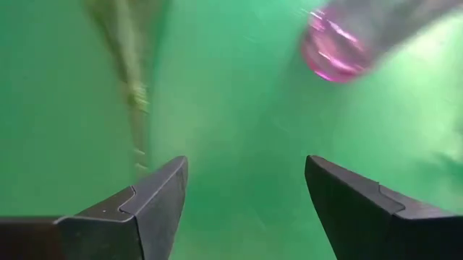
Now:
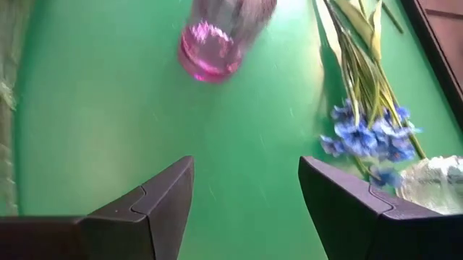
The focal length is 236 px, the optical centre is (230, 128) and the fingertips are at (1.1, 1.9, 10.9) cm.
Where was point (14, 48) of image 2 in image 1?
[147, 48]
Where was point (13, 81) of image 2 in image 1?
[147, 82]
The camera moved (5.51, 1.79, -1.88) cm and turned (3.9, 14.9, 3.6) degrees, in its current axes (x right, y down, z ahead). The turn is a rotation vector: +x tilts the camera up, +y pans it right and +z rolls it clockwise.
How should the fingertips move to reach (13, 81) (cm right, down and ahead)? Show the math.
Match in image 1: (147, 82)
Lens distortion: small
Without the rotation = (147, 82) rotated by (-3.9, -14.9, -3.6) degrees = (68, 101)
Disparity in x = 68 - 13 = 55 px
Pixels from centre = 68 - 230 = -162 px
Depth = (focal length * move right - pixels from centre * move ahead) / disparity = (236 * 5.51 - (-162) * (-1.88)) / 55 = (1300.36 - 304.56) / 55 = 995.8 / 55 = 18.1 cm
Right of the camera ≈ -16.8 cm
Down from the camera ≈ -3.6 cm
From the fingertips = (right, down, depth) - fingertips = (-16.8, -3.6, 18.1) - (1.1, 1.9, 10.9) = (-17.9, -5.5, 7.2) cm
Would closing now pinch that exact spot? no
